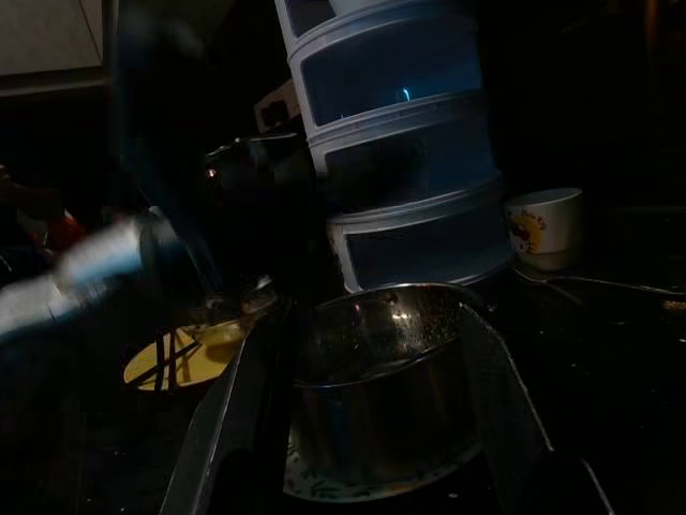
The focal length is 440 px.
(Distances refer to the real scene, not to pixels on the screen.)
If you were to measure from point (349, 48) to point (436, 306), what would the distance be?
0.320m

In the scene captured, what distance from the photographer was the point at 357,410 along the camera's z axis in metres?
0.226

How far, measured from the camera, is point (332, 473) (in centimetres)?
24.2

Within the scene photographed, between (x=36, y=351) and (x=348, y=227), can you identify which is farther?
(x=348, y=227)

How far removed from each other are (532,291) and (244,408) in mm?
429

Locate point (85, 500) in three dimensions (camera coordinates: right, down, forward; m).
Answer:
(-0.175, 0.175, 0.289)

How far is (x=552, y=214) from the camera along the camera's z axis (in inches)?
18.33

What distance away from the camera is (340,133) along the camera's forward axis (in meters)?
0.491

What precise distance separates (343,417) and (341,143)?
0.334m

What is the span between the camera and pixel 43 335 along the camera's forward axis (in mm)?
196

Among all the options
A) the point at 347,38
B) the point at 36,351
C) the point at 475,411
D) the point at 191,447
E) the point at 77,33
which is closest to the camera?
the point at 191,447

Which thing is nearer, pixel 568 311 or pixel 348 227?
pixel 568 311

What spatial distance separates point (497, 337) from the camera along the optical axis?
85mm

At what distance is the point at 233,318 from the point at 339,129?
0.237 meters

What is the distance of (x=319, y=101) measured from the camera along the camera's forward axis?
0.519 metres

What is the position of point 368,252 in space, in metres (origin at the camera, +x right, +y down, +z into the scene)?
(0.031, 0.013, 0.544)

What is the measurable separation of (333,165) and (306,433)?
13.53 inches

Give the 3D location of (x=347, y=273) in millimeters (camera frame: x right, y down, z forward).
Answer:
(5, 39, 554)

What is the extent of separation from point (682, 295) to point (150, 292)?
0.407 meters

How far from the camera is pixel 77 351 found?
8.18 inches

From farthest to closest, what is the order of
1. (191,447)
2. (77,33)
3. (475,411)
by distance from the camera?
(77,33) > (475,411) > (191,447)

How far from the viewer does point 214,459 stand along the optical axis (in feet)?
0.207

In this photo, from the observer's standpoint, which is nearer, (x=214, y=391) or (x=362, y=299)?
(x=214, y=391)
